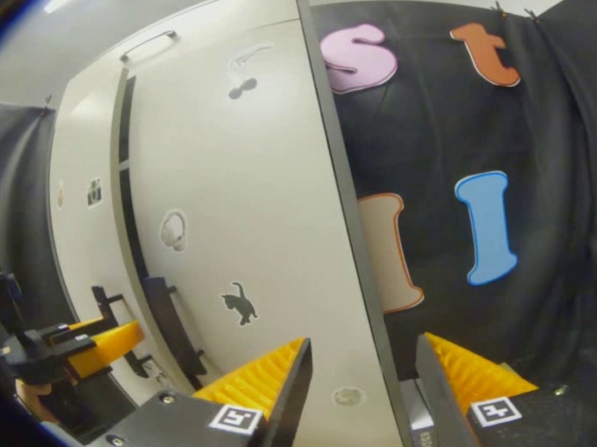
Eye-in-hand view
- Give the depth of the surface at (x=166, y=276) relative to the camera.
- 303 millimeters.
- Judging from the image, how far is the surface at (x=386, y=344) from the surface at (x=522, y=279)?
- 499 millimeters.
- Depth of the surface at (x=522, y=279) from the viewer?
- 503 millimeters.
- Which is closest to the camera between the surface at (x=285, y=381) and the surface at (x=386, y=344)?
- The surface at (x=285, y=381).
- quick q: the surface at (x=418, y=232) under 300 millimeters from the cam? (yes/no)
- No.
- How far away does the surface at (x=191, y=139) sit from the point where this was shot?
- 295 millimeters.
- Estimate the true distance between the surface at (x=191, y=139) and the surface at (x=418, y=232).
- 482 millimeters.
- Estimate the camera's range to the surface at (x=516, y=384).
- 64 millimeters.
